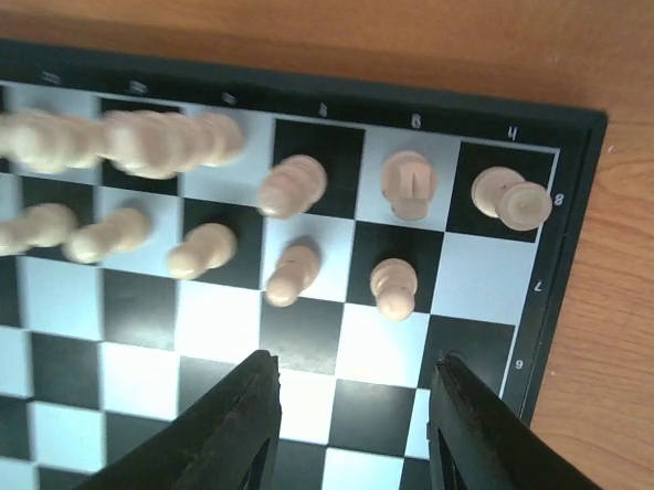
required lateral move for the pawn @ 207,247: Left.
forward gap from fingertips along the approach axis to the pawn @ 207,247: 0.052 m.
